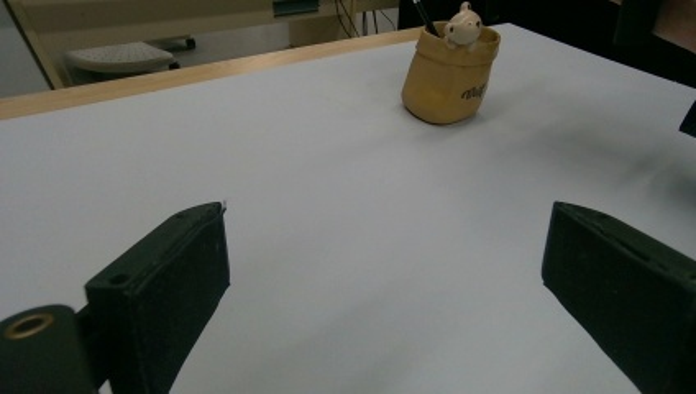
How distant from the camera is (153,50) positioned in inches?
65.91

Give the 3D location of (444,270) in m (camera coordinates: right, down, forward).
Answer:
(0.059, 0.045, 0.220)

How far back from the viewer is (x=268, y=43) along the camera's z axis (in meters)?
2.17

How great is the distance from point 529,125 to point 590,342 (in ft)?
0.78

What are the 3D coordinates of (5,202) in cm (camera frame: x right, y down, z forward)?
(-23.0, 0.4, 23.7)

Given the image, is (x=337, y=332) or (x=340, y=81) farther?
(x=340, y=81)

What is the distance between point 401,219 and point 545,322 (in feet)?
0.35

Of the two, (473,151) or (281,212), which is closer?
(281,212)

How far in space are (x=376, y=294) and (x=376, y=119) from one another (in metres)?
0.20

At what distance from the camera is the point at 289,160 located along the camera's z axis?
11.58 inches

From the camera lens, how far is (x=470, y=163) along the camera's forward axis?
30.8cm

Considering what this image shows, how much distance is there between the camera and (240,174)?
276mm

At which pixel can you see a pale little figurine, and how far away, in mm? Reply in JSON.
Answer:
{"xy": [463, 25], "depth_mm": 285}

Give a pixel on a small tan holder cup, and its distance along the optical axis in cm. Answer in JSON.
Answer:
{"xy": [450, 76], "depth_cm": 31.9}

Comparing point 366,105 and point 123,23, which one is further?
point 123,23

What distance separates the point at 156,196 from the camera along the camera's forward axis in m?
0.25

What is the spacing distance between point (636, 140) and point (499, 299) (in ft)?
0.90

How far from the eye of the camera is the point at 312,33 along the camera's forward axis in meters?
1.89

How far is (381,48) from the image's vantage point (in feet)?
1.65
